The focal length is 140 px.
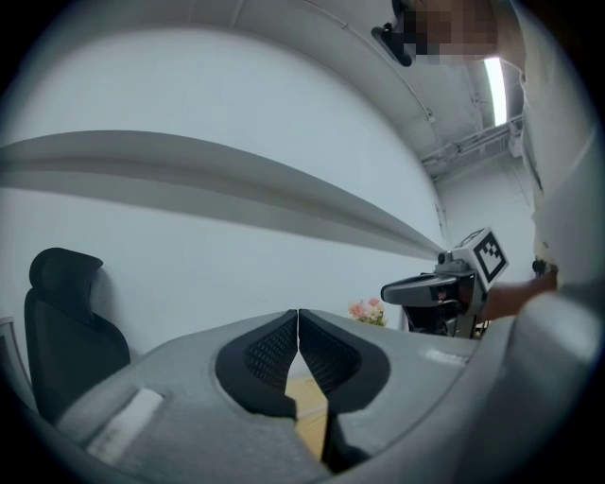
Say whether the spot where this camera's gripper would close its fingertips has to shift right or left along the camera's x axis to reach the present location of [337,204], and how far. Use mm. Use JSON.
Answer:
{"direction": "right", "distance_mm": 157}

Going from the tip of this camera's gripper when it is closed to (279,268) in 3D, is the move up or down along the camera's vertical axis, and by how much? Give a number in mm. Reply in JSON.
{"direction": "down", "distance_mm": 53}

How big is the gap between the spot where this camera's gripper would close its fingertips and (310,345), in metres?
0.031

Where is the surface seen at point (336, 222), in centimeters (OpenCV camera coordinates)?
(17.2, -8.5, 69.1)

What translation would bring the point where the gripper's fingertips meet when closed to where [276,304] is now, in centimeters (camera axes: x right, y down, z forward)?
(-9.6, 17.8, 36.7)

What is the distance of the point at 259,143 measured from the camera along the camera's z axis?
36.2 cm

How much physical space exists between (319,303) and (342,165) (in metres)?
0.584

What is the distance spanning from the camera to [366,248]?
78.3 centimetres

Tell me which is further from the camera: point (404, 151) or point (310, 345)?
point (404, 151)

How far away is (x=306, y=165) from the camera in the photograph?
43.6cm

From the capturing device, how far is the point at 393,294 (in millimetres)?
171

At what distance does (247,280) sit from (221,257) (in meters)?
0.110

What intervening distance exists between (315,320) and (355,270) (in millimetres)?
689

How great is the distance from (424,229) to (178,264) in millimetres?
1676

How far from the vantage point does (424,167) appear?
2087 mm

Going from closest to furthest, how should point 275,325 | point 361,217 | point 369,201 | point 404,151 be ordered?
point 275,325
point 369,201
point 361,217
point 404,151

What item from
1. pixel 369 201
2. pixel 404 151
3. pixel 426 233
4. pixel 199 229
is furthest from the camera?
pixel 404 151

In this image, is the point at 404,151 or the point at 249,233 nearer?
the point at 249,233

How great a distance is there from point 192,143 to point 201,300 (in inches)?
17.69

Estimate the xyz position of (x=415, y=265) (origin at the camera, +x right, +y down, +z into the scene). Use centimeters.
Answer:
(113.2, 25.3, 118.5)

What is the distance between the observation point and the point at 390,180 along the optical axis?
802 millimetres

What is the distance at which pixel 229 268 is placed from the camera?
16.66 inches

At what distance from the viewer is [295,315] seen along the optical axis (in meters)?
0.099

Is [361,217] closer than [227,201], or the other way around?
[227,201]

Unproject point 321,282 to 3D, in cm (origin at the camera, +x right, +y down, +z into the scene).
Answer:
(8.7, 18.1, 58.9)

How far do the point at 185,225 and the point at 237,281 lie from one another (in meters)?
0.243

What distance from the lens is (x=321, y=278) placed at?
59.3cm
